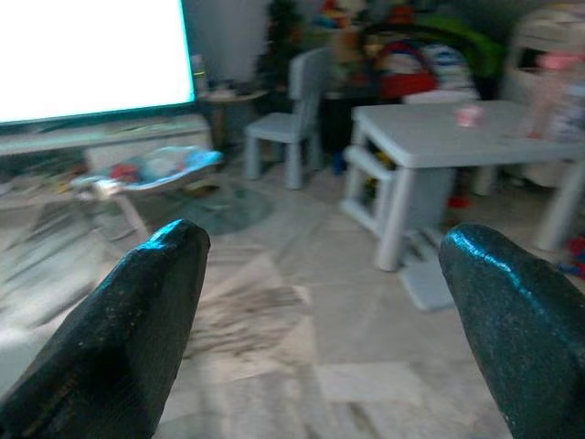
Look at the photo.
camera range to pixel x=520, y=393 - 7.0 centimeters
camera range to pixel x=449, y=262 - 9.7 centimeters
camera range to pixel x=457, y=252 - 9.1 centimeters
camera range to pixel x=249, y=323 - 113.6 centimeters
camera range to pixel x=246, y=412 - 92.0 centimeters
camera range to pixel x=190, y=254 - 8.6 centimeters
